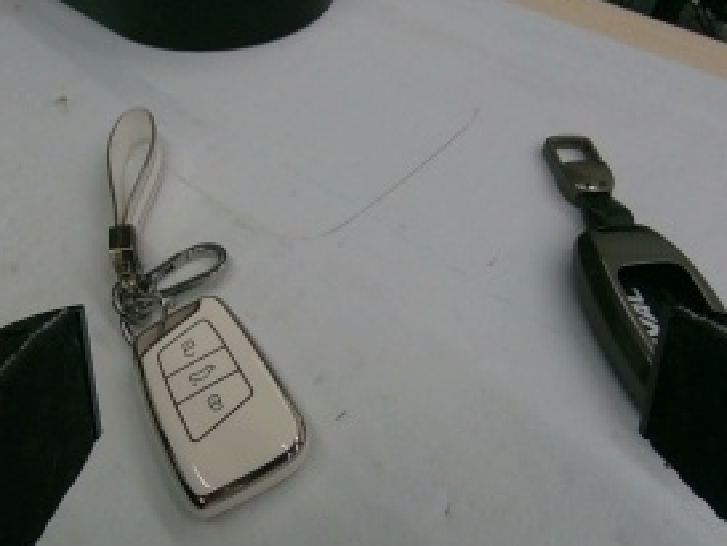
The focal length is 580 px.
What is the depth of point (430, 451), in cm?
17.7
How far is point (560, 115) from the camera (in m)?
0.281
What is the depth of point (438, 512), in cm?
16.6
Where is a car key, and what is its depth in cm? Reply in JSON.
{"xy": [637, 275], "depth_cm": 20.1}
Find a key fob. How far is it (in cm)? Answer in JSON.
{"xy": [230, 427], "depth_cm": 16.6}
